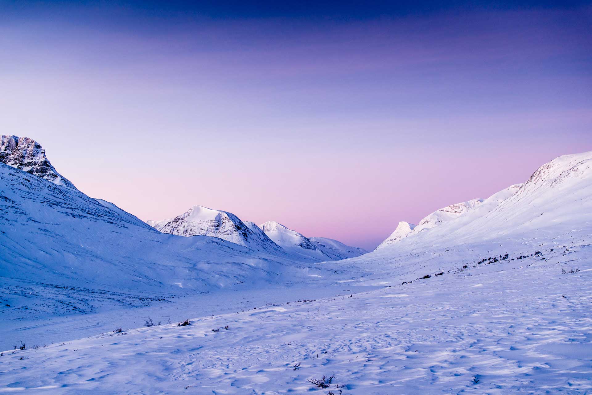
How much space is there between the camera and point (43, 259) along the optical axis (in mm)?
48094

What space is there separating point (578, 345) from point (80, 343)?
561 inches

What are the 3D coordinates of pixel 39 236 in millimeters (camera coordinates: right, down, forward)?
(-40529, 6100, 52969)

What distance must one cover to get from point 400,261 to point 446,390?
7181 cm

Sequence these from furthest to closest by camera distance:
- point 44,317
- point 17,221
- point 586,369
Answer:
point 17,221 → point 44,317 → point 586,369

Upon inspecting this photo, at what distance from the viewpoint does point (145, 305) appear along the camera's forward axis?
119 feet

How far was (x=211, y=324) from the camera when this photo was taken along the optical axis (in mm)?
13672

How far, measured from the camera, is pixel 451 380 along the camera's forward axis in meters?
6.07

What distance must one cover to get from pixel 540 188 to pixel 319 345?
84.9m

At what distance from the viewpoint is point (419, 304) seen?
14.5 metres

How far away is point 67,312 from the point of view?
30203 millimetres

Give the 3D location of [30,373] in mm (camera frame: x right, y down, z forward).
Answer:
(-6446, 4275, 8141)

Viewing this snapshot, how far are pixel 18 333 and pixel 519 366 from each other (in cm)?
2762

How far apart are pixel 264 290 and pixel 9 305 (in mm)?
29783

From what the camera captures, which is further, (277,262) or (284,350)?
(277,262)

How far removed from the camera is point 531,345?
7.49 metres

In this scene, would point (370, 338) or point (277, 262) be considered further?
point (277, 262)

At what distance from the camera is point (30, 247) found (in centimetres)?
4950

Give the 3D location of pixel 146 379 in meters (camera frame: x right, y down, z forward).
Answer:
(-3.34, 4.07, 7.48)

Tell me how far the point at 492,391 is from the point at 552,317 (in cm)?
575

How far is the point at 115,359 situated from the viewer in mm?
9000

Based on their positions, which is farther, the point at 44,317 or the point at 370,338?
the point at 44,317

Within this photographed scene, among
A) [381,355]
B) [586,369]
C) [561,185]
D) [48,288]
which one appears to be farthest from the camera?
[561,185]
